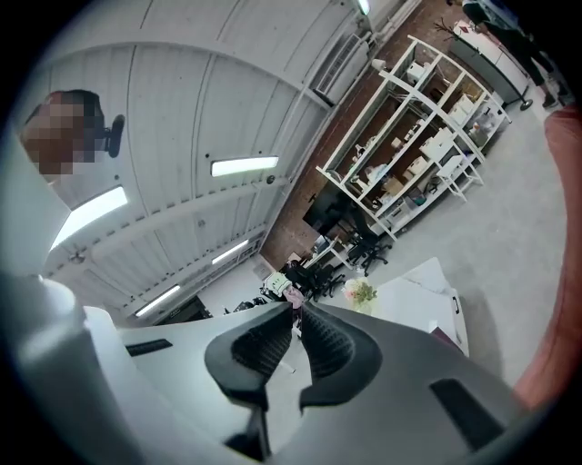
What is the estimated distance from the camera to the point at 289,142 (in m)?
2.69

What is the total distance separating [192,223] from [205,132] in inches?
67.71

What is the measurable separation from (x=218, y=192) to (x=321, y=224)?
2.31m

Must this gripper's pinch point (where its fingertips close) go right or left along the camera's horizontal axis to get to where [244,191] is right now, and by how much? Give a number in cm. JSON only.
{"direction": "left", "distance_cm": 104.6}

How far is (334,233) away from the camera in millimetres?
3567

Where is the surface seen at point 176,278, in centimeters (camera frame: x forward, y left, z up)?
(277.6, 302.9, -108.0)

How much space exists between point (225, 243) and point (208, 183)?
2331 millimetres

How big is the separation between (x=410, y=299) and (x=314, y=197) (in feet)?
9.32

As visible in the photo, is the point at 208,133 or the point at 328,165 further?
the point at 328,165

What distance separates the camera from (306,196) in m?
3.64

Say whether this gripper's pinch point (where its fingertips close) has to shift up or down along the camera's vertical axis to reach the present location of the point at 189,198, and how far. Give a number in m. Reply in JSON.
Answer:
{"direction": "up", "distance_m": 0.672}

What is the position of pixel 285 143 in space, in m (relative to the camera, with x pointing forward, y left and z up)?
(2.615, 0.227, 2.006)

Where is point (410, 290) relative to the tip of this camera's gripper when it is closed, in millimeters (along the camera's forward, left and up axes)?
(551, -704, -276)

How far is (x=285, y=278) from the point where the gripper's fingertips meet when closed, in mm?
2368

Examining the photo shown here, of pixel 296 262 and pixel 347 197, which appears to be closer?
pixel 347 197

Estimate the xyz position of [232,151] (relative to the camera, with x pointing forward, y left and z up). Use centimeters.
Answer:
(187.1, 100.9, 135.7)

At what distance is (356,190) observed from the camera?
275.2cm

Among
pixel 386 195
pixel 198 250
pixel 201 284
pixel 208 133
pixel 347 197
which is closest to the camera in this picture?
pixel 208 133

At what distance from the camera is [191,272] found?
3056 millimetres

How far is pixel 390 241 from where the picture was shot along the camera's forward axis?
7.783 ft

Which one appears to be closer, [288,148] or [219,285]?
[288,148]

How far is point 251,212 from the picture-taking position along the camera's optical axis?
355.1 centimetres

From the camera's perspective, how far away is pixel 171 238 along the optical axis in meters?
2.08

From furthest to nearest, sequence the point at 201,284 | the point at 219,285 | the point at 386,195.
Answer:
1. the point at 219,285
2. the point at 201,284
3. the point at 386,195

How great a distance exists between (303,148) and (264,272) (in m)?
4.66

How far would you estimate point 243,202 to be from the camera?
10.423ft

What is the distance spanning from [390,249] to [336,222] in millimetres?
1263
